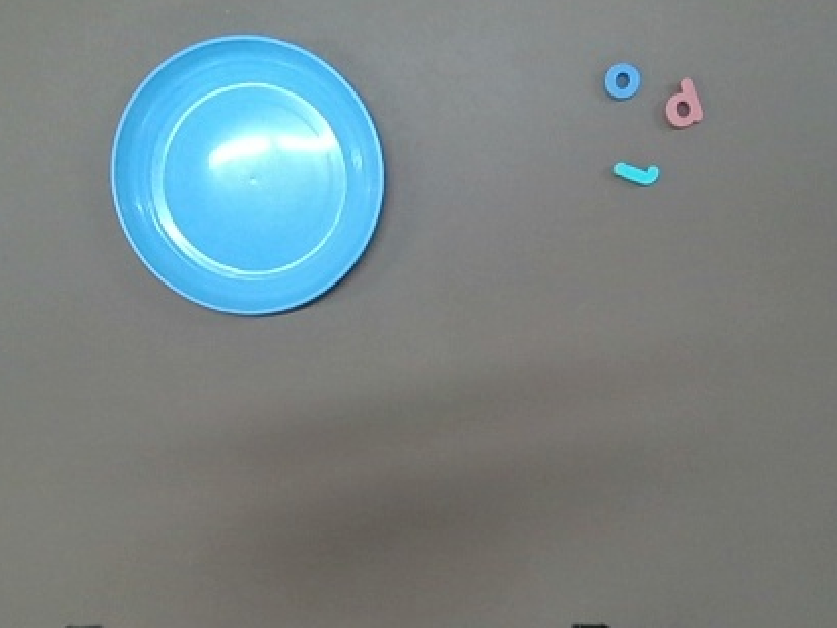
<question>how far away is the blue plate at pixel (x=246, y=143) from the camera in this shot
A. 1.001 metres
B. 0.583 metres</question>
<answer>B</answer>
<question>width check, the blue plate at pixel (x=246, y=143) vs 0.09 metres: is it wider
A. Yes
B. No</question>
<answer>A</answer>
